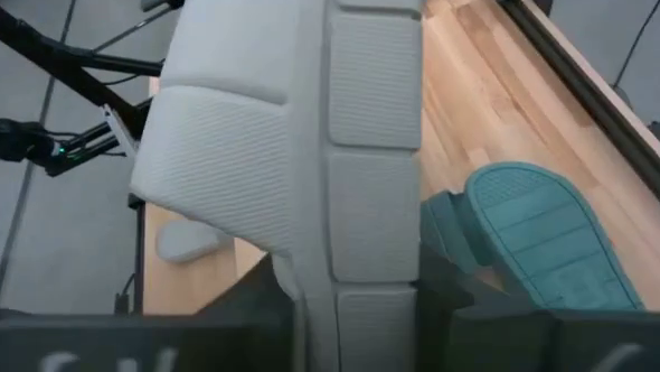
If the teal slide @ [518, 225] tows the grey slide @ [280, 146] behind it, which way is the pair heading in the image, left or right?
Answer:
right
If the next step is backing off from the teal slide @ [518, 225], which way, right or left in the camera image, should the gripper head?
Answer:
left
